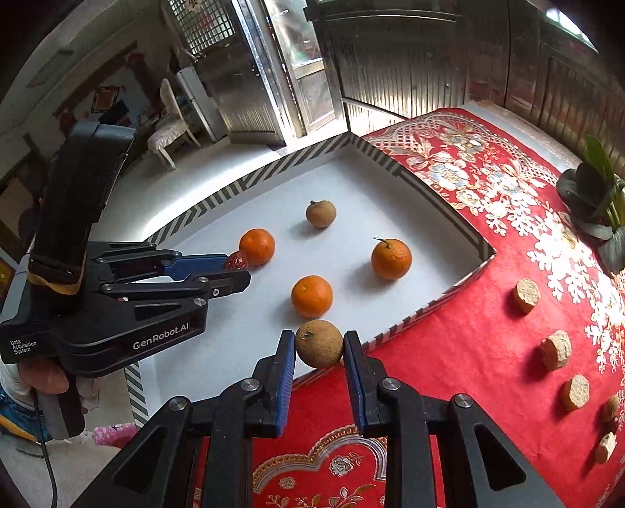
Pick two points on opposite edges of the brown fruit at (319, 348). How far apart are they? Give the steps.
Physical size: about 2.4 cm
Edges: (319, 319), (319, 368)
Apparent size = 368 - 319 = 49 px
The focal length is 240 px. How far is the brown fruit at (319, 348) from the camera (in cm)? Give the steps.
Distance = focal length * physical size / apparent size = 240 * 2.4 / 49 = 11.8 cm
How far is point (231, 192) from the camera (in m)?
0.260
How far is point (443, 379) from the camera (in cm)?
14.6
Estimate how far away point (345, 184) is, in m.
0.259
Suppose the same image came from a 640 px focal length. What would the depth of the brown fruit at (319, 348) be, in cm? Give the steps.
Distance = focal length * physical size / apparent size = 640 * 2.4 / 49 = 31.3 cm
